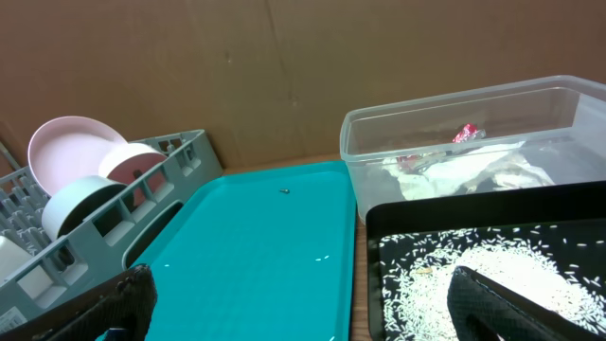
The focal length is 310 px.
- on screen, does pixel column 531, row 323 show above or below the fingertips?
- Below.
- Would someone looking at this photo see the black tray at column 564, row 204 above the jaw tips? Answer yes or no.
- Yes.
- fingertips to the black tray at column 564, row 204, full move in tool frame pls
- Right: 27.8 centimetres, then down: 9.6 centimetres, then forward: 20.8 centimetres.
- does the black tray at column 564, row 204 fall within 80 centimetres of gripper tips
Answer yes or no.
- Yes.
